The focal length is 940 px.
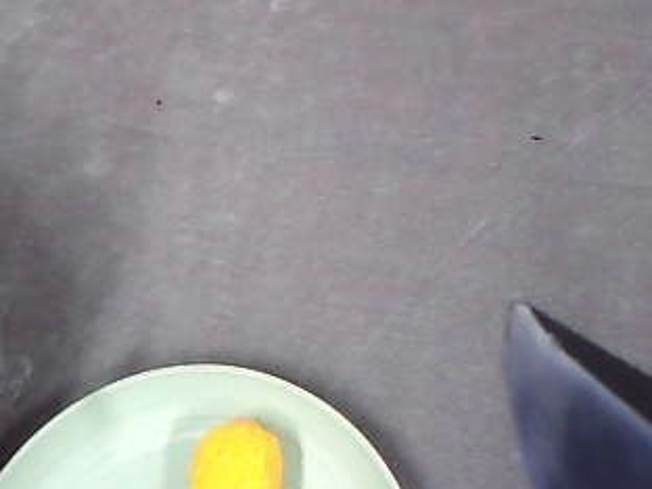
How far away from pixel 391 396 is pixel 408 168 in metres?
0.133

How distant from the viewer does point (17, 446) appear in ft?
1.482

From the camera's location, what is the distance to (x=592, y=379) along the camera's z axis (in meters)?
0.109

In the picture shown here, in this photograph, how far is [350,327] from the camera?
0.477m

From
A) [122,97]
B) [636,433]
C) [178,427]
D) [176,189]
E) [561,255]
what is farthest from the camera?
[122,97]

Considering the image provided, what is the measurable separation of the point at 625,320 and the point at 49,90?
13.95 inches

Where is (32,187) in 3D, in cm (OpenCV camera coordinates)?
(-16.9, -3.2, 53.1)

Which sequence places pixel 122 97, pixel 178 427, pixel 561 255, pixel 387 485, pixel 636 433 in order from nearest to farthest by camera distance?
pixel 636 433 < pixel 387 485 < pixel 178 427 < pixel 561 255 < pixel 122 97

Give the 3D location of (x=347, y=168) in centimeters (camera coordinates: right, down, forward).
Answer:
(1.2, -4.3, 52.8)

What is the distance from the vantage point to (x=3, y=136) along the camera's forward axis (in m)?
0.551

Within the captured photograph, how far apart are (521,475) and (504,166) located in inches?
6.61

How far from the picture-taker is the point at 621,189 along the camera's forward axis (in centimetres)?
51.3

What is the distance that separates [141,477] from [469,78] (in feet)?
0.955

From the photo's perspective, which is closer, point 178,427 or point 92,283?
point 178,427

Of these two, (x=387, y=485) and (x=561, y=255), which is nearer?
(x=387, y=485)

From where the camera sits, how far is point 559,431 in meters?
0.114

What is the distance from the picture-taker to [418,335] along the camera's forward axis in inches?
18.67

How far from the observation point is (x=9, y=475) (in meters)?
0.418

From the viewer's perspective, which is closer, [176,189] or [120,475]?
[120,475]

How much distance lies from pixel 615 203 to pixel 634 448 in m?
0.429

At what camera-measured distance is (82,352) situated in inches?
18.72

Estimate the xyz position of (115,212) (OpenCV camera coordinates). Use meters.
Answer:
(-0.117, -0.018, 0.519)

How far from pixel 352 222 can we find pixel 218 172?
0.083 meters
